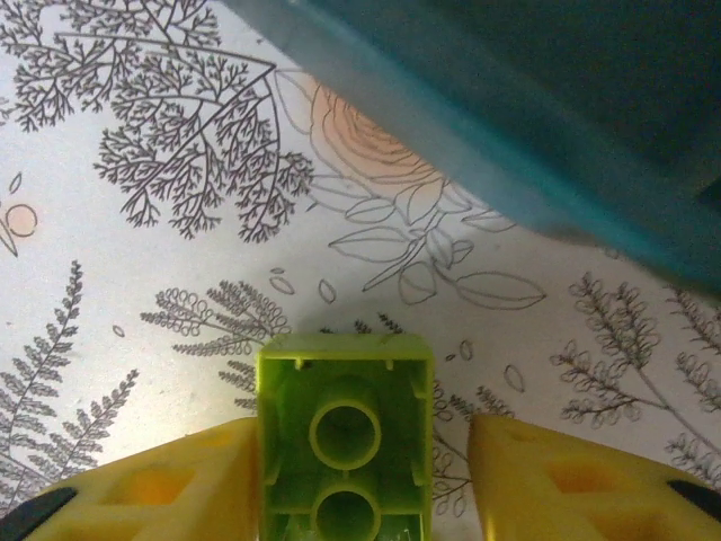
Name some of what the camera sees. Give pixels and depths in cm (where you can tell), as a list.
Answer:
- lime brick (344, 435): 8.8 cm
- dark teal tray (541, 103)

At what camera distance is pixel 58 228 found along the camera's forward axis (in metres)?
0.100

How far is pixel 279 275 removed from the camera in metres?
0.100

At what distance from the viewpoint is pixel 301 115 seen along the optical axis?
3.89 inches

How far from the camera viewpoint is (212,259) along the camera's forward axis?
0.100 m

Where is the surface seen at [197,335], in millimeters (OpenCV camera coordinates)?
(-38, 15, 101)

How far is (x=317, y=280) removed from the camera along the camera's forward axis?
100 millimetres

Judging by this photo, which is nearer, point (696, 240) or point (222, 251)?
point (696, 240)

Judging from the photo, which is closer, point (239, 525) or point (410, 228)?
point (239, 525)

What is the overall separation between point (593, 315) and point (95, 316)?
0.115 meters

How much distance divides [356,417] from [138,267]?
0.196 feet

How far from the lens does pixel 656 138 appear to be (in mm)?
95

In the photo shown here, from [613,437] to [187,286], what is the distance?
10.5 cm

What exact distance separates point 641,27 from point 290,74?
0.077 metres

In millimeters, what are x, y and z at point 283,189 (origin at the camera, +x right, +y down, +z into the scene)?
(-18, -18, 100)

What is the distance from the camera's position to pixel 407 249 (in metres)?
0.100

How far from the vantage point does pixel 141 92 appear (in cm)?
9.9

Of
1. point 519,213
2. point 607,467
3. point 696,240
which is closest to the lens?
point 696,240
